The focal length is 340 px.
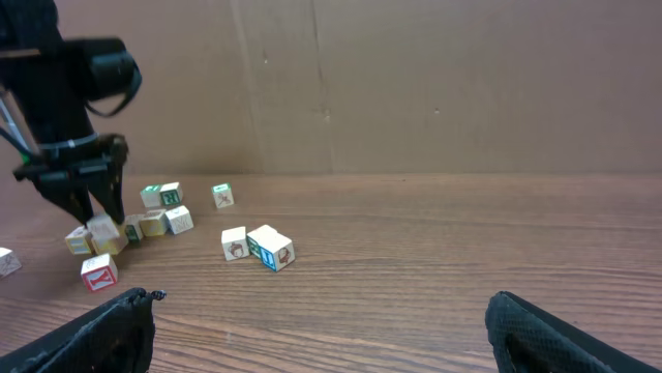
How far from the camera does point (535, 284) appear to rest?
0.340 metres

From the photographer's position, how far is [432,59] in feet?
1.741

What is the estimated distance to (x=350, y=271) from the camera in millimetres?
390

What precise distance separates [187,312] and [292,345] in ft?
0.426

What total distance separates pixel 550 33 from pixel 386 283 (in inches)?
16.80

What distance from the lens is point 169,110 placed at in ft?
2.292

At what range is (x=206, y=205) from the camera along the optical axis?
1.950 ft

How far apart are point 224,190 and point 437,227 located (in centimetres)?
34.6

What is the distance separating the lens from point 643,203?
0.448 metres

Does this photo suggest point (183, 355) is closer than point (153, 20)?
Yes

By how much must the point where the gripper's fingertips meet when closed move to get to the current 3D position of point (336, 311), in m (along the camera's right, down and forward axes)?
(0.009, 0.092, 0.244)

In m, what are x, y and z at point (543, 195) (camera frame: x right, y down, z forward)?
(0.321, 0.015, 0.497)

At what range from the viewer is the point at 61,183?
1.243ft

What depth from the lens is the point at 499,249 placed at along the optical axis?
39.7 cm

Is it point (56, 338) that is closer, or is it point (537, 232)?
point (56, 338)

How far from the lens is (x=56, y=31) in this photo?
33.9cm

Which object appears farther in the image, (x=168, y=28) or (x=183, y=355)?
(x=168, y=28)

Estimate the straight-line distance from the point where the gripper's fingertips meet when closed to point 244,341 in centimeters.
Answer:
26.3

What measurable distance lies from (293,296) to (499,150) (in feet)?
1.387

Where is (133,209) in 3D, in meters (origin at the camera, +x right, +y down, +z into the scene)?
(-0.357, 0.045, 0.613)

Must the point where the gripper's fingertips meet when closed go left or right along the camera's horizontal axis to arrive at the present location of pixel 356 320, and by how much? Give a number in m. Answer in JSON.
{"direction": "right", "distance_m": 0.028}

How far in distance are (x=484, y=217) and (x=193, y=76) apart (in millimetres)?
572

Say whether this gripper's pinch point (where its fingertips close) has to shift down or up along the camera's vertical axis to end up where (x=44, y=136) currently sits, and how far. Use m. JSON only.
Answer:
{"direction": "up", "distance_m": 0.089}

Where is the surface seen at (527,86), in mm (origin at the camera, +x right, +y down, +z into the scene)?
(306, -152, 513)

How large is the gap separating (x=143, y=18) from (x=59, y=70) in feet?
1.104

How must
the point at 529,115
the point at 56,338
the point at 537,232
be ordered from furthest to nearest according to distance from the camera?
the point at 529,115
the point at 537,232
the point at 56,338

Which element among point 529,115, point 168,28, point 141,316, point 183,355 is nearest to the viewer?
point 141,316
